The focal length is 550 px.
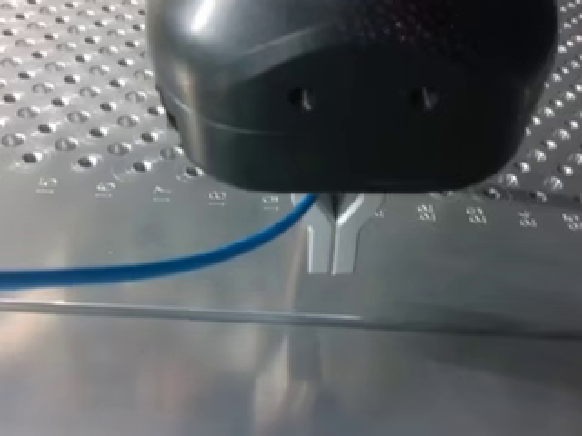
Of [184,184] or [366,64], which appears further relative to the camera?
[184,184]

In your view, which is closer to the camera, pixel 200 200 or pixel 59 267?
pixel 59 267

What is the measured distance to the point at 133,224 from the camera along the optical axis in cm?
18.8

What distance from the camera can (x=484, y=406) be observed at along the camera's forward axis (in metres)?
0.152

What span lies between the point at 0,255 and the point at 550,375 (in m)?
0.170

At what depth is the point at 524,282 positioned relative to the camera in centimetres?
19.0

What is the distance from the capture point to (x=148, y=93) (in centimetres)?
25.1

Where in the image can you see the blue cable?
[124, 271]

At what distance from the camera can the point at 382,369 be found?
15.6 centimetres

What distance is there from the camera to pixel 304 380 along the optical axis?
151mm

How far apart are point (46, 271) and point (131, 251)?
0.085 ft

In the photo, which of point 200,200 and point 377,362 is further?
point 200,200

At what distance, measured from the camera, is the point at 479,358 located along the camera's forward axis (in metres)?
0.164

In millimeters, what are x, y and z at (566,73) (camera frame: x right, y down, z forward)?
(158, -83, 321)

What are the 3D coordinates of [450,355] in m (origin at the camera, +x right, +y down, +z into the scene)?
(0.047, 0.041, 0.163)

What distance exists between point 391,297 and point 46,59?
197 mm

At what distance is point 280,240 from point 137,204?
53mm

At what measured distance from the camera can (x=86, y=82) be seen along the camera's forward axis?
0.827ft
